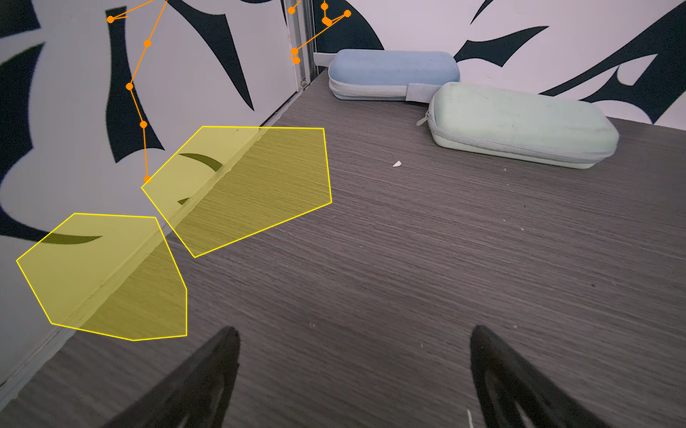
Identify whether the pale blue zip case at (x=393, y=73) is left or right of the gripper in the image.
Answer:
right
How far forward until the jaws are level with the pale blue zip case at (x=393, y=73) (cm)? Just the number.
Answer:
28.8
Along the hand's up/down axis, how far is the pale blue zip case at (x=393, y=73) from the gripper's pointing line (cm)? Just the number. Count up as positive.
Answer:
9.6
